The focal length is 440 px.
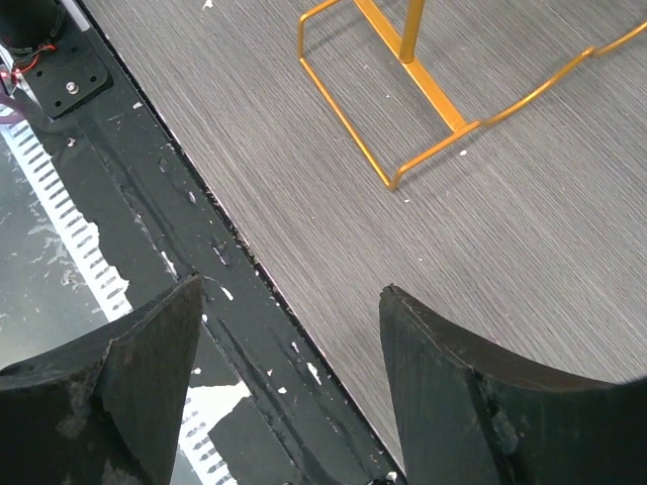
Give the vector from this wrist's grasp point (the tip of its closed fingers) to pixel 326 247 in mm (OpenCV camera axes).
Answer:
(14, -14, 213)

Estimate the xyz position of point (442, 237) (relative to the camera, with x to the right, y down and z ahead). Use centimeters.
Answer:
(9.5, -0.4, 35.8)

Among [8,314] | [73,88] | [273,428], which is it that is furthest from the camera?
[73,88]

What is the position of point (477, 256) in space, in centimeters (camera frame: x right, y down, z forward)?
(12.1, 1.1, 35.4)

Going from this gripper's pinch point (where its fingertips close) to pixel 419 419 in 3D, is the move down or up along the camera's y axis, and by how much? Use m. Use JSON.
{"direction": "down", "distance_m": 0.025}

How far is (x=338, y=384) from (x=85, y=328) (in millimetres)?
216

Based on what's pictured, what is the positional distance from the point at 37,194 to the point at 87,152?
0.060 meters

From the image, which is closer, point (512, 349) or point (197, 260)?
point (512, 349)

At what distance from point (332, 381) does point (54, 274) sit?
25.6cm

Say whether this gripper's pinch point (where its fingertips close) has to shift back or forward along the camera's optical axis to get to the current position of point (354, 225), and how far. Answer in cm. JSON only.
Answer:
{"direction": "forward", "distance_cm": 21.5}

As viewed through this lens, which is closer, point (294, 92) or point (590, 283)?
point (590, 283)

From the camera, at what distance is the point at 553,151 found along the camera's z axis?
36.7cm

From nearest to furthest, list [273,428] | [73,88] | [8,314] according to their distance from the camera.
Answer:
1. [273,428]
2. [8,314]
3. [73,88]

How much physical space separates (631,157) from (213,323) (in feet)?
1.186

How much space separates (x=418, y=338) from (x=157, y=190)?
32.9 centimetres

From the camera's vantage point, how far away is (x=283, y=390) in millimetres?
340

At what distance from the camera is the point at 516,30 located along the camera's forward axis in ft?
1.275

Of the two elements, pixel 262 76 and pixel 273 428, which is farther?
pixel 262 76

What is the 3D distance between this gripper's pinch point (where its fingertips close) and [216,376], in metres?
0.226

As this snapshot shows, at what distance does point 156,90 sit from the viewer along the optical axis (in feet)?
1.305

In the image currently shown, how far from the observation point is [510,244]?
354 millimetres

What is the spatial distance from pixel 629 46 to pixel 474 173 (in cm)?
17.0

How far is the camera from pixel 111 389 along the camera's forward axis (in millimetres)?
76

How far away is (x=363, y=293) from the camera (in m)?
0.353

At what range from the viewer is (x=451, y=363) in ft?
0.273

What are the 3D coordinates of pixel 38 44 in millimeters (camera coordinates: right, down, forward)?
(-270, -188, 395)

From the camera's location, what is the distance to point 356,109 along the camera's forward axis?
1.256 feet
